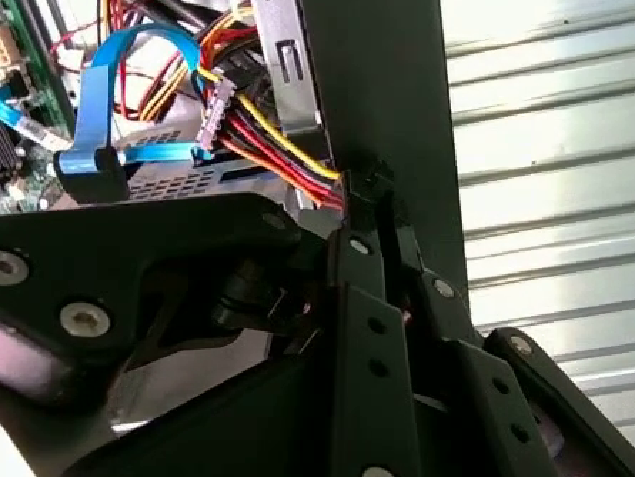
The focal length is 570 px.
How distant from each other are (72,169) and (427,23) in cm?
9.7

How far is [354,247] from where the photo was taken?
0.392 feet

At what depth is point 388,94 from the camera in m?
0.159

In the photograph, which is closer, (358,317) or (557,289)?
(358,317)

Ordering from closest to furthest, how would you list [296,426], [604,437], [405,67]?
[296,426] < [604,437] < [405,67]

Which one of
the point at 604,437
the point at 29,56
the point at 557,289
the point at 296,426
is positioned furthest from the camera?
the point at 557,289

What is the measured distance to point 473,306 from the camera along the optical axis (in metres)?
0.406

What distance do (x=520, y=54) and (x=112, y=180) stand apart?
26.6 cm

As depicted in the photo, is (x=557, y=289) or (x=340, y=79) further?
(x=557, y=289)

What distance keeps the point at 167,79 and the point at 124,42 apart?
0.326 ft

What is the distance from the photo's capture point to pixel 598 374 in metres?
0.434

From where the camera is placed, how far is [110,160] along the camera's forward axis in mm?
135

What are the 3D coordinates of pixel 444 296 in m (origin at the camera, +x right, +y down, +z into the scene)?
(0.027, 0.013, 0.121)

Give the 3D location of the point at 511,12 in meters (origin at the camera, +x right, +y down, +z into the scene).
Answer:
(0.108, -0.125, 0.313)

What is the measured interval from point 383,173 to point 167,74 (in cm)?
13.5

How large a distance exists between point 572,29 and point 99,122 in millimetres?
280

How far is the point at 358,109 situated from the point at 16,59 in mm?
231

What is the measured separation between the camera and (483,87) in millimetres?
333

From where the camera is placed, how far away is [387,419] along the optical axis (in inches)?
2.96

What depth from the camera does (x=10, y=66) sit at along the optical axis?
304 mm

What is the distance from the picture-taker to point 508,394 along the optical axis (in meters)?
0.092

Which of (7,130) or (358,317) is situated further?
(7,130)

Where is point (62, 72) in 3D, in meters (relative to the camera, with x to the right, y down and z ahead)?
(-0.144, -0.094, 0.320)
